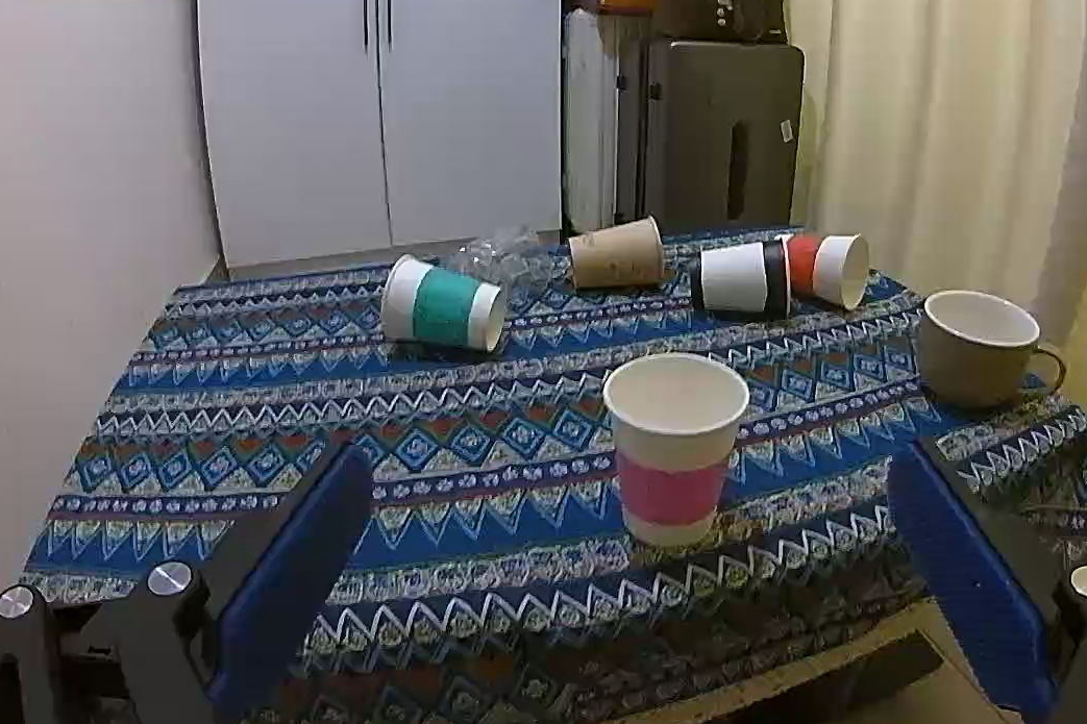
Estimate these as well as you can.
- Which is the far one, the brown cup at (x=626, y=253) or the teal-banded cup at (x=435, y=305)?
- the brown cup
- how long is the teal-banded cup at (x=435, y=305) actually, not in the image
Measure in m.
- 0.105 metres
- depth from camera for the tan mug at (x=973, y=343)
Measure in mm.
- 424 millimetres
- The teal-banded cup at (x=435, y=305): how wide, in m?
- 0.062 metres
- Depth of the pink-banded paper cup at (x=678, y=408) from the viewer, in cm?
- 35.1 centimetres
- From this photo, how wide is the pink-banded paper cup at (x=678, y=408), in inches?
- 2.4 inches
